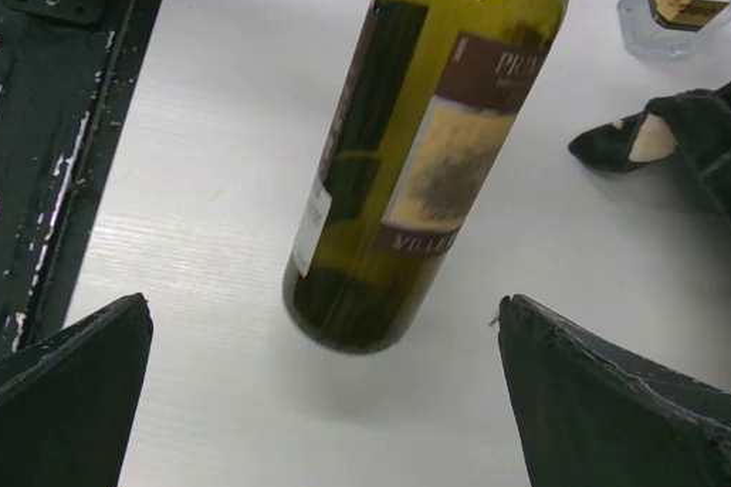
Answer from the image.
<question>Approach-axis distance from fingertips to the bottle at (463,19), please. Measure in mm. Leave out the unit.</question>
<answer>116</answer>
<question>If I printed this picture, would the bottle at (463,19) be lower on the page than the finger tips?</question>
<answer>no</answer>
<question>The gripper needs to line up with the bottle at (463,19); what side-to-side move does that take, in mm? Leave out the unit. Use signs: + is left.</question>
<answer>-49</answer>
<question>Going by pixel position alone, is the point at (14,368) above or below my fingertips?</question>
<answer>below</answer>
